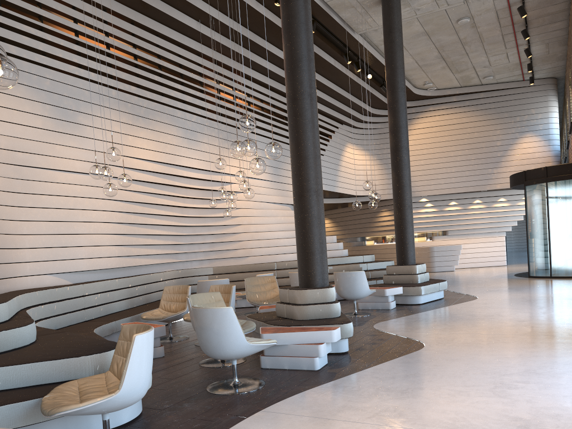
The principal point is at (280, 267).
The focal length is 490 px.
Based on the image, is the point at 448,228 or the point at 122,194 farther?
the point at 448,228

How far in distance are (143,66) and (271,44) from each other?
3.57 m

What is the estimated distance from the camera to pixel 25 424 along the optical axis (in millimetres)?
3116

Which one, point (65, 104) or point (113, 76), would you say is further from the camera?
point (113, 76)

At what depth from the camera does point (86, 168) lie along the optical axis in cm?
731

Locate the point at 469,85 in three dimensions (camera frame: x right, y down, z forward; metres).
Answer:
(6.23, -6.01, 16.21)

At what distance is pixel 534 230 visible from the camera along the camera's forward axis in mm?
12587

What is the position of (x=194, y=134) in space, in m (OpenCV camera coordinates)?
(-1.67, -2.58, 9.56)

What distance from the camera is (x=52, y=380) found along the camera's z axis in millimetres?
3443

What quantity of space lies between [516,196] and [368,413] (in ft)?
53.7

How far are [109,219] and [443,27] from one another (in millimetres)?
9057

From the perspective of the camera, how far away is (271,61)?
1150 centimetres

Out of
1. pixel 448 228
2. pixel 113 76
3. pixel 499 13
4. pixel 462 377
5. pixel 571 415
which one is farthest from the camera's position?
pixel 448 228

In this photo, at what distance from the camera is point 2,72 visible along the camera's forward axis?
2.48m

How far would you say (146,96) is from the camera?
8.47 m

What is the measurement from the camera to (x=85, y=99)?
24.1 ft

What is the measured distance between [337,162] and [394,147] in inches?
245

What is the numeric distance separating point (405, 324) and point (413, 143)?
11815mm

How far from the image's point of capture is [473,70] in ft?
48.6

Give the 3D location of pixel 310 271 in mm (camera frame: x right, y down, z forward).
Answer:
(363, 41, 5958)

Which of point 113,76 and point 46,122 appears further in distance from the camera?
point 113,76

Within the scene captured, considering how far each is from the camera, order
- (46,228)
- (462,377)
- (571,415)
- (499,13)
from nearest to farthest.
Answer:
(571,415)
(462,377)
(46,228)
(499,13)

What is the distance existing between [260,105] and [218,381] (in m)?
8.80
